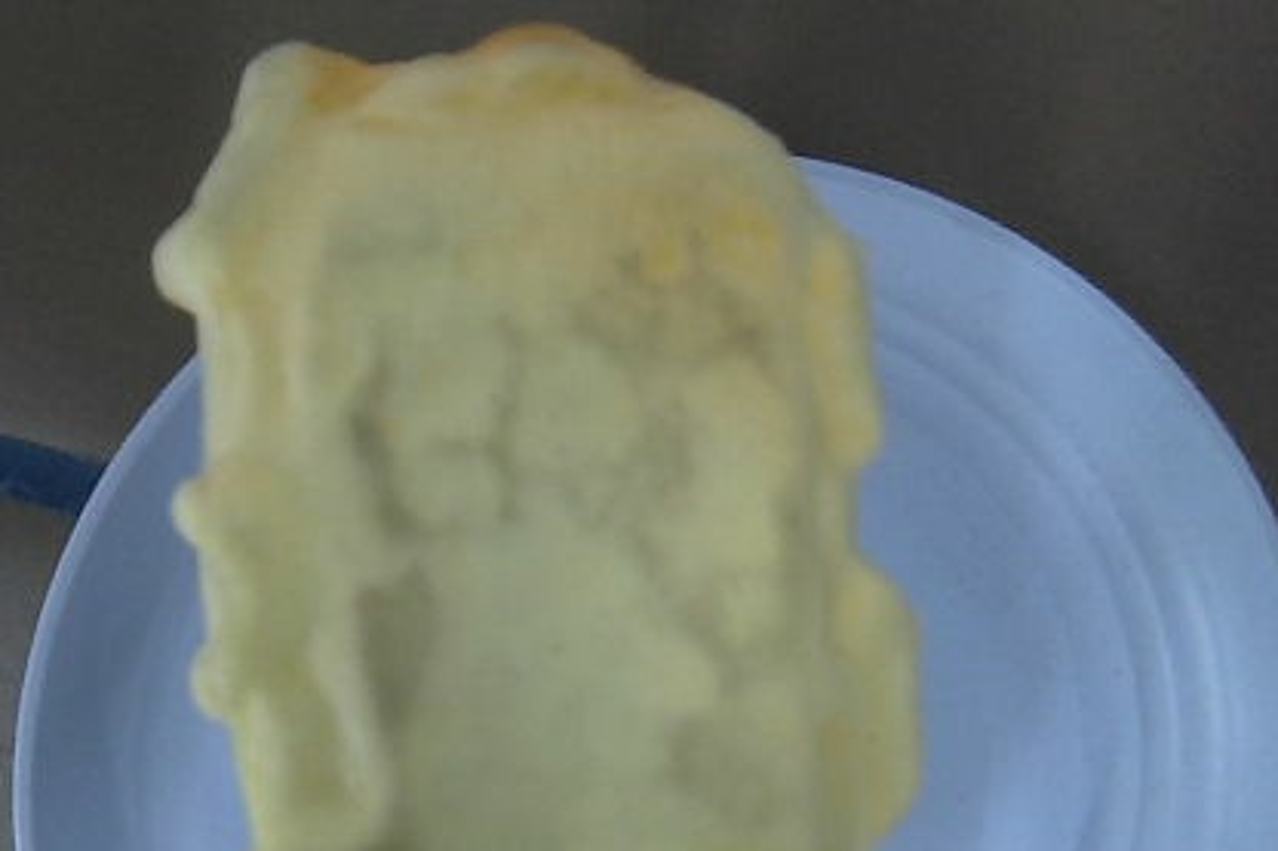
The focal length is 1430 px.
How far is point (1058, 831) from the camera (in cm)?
24.1
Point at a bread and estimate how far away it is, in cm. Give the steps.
Position in the image: (545, 711)
Endpoints: (230, 732), (913, 648)
Apparent size = √((913 - 230)² + (732 - 648)²) = 688 px
Physical size ≈ 6.2 cm
Distance from the camera = focal length · physical size / apparent size = 1430 · 6.2 / 688 = 12.9 cm
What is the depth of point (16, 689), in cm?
23.9
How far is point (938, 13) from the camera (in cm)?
22.1
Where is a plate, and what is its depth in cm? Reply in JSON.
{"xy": [1113, 769], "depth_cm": 23.8}
